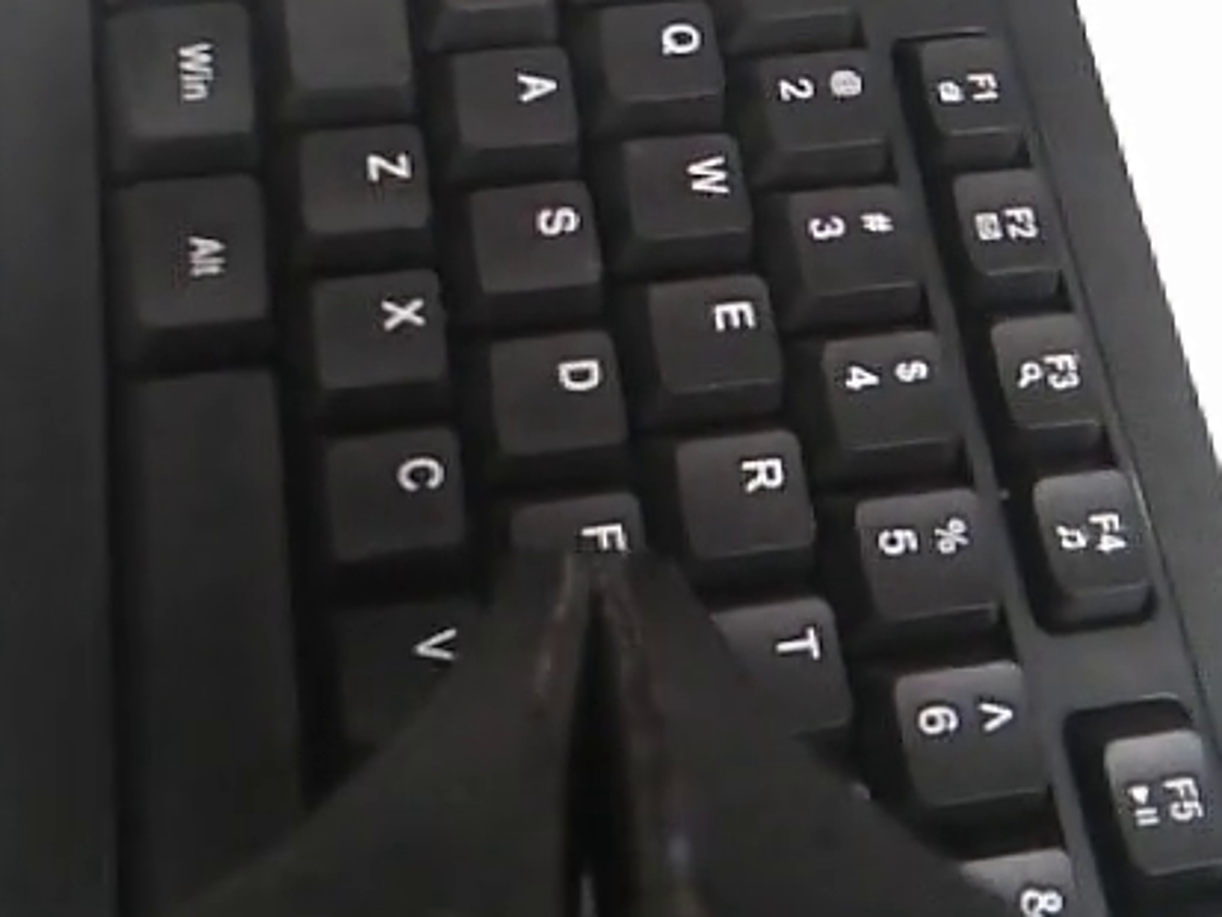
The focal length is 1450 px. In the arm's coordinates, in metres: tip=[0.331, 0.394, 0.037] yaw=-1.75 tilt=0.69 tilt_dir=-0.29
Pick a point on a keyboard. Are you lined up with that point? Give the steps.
Keyboard: at (220, 125)
Where the gripper would land if it went straight down: (551, 756)
Error right in the image ~ -0.040 m
Error up in the image ~ 0.070 m
Image right, in the arm's axes = (cos(yaw), sin(yaw)) = (cos(-1.75), sin(-1.75)) = (-0.178, -0.984)
Image up, in the arm's axes = (-sin(yaw), cos(yaw)) = (0.984, -0.178)
Move = error right * image right + error up * image up = -0.040 * (-0.178, -0.984) + 0.070 * (0.984, -0.178) = (0.076, 0.027) m
Target = tip + move = (0.331, 0.394) + (0.076, 0.027) = (0.407, 0.421) m
Length of the move = sqrt(0.076**2 + 0.027**2) = 0.081 m
Lined up (within 0.02 m)? 0.081 >= 0.02, so no
